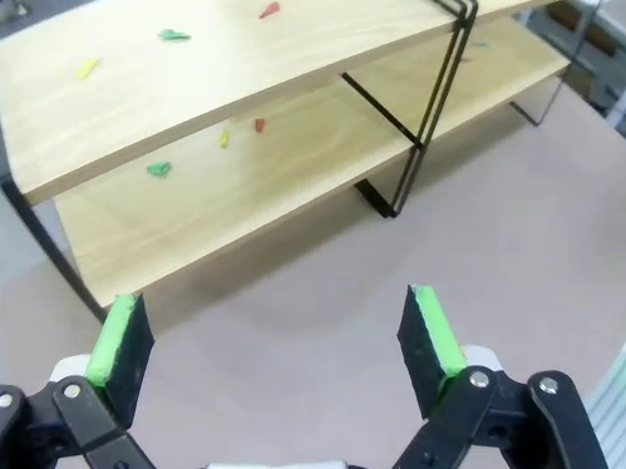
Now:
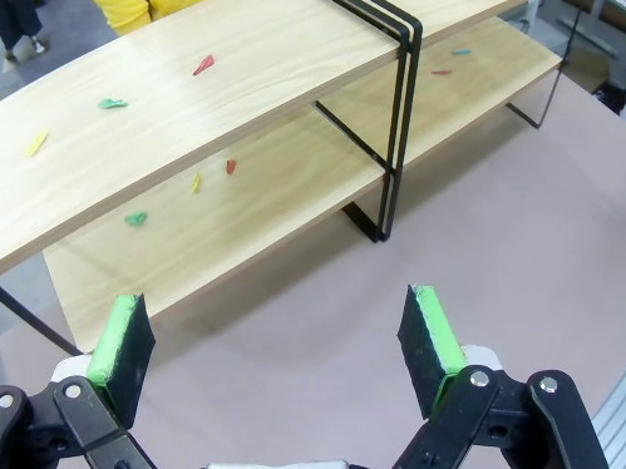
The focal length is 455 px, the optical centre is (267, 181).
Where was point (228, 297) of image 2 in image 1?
[238, 263]
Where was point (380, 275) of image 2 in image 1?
[390, 250]
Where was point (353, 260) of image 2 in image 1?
[363, 234]
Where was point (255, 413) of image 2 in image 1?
[265, 382]
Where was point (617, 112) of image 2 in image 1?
hidden
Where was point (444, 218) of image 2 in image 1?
[451, 201]
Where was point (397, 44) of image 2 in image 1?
[453, 18]
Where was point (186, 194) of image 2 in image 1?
[213, 149]
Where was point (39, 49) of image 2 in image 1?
[21, 11]
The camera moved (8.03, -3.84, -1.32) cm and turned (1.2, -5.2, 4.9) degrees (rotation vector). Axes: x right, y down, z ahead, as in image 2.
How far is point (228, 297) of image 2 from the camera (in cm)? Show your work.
In image 1: (238, 263)
Lens distortion: small
Without the rotation = (238, 263) rotated by (-1.2, 5.2, -4.9) degrees = (287, 273)
Shift in x = 287 - 228 = 59 px
Pixels from centre = 287 - 267 = 20 px
Depth = (focal length * move right - pixels from centre * move ahead) / shift = (455 * 8.03 - 20 * (-1.32)) / 59 = (3653.65 - (-26.4)) / 59 = 3680.05 / 59 = 62.4 cm
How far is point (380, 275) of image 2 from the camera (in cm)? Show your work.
In image 1: (390, 250)
Lens distortion: small
Without the rotation = (390, 250) rotated by (-1.2, 5.2, -4.9) degrees = (442, 249)
Shift in x = 442 - 380 = 62 px
Pixels from centre = 442 - 267 = 175 px
Depth = (focal length * move right - pixels from centre * move ahead) / shift = (455 * 8.03 - 175 * (-1.32)) / 62 = (3653.65 - (-231)) / 62 = 3884.65 / 62 = 62.7 cm
